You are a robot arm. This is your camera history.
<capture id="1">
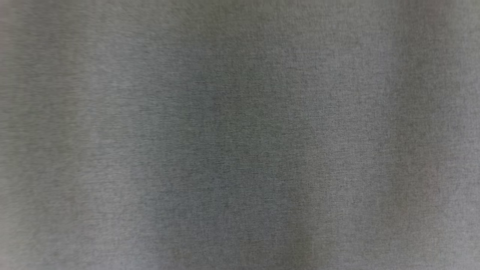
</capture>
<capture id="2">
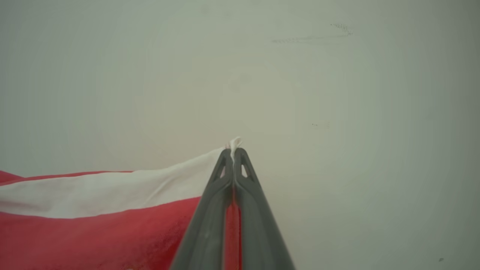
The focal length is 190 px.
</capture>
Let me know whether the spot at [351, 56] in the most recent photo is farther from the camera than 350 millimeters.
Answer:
no
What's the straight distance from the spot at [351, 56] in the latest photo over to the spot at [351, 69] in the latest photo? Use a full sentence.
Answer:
The 3D distance between the spot at [351, 56] in the latest photo and the spot at [351, 69] in the latest photo comes to 18 millimeters.
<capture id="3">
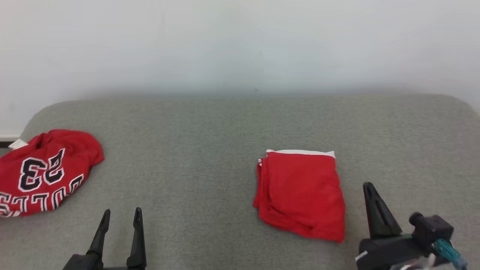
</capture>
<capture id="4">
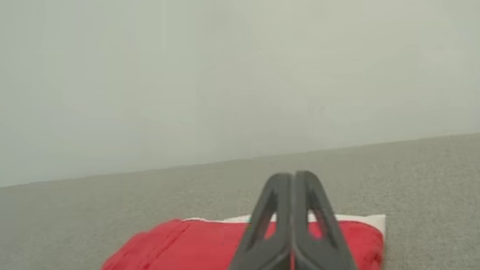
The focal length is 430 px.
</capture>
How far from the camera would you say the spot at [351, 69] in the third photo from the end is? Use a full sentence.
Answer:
The distance between the camera and the spot at [351, 69] in the third photo from the end comes out to 243 millimeters.
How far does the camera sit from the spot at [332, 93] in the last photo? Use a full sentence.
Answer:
Measured from the camera, the spot at [332, 93] in the last photo is 584 millimeters away.
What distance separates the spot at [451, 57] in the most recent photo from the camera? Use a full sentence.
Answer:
Seen from the camera, the spot at [451, 57] in the most recent photo lies at a depth of 516 millimeters.
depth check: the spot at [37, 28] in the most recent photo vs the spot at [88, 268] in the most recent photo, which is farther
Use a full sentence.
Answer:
Of the spot at [37, 28] in the most recent photo and the spot at [88, 268] in the most recent photo, the one farther from the camera is the spot at [37, 28] in the most recent photo.
